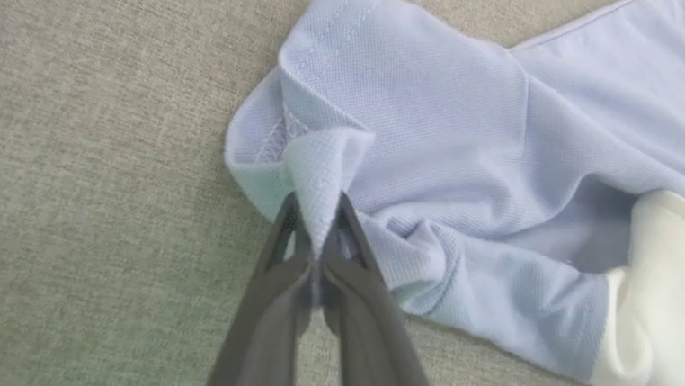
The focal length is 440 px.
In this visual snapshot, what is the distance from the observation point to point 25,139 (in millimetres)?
115

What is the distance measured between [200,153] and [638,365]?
167 millimetres

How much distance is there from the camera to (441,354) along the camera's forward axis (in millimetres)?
165

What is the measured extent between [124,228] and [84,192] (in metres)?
0.015

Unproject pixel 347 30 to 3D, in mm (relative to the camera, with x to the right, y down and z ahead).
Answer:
(2, -57, 151)

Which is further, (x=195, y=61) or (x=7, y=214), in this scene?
(x=195, y=61)

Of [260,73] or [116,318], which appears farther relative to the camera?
[260,73]

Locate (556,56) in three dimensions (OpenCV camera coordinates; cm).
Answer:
(10.8, -7.0, 22.8)

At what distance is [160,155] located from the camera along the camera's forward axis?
13.2 centimetres

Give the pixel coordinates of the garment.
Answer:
[490,134]

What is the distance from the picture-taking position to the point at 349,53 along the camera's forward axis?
0.152m

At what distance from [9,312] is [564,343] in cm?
17.4

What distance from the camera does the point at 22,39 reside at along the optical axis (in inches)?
4.70

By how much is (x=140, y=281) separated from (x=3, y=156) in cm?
5.1

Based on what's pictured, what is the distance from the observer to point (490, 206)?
0.556 feet

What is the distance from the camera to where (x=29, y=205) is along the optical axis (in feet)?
0.369

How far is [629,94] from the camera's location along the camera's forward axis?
0.242 metres

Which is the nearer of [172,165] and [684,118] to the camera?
[172,165]
